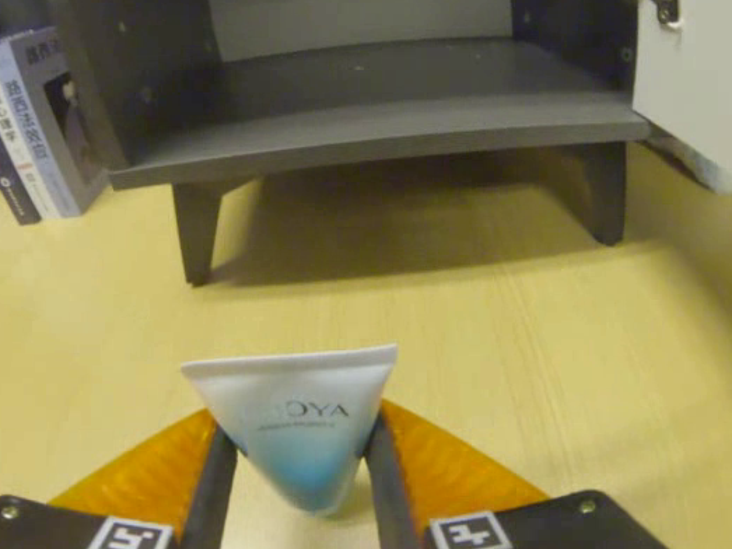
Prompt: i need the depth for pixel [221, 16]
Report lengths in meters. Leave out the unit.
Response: 0.420

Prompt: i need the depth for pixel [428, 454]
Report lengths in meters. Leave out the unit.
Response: 0.117

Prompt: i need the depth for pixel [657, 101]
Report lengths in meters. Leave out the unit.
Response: 0.229

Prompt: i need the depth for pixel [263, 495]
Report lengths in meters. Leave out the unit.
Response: 0.216

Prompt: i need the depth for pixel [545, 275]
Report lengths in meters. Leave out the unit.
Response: 0.334

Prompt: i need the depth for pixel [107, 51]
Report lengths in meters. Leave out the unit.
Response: 0.219

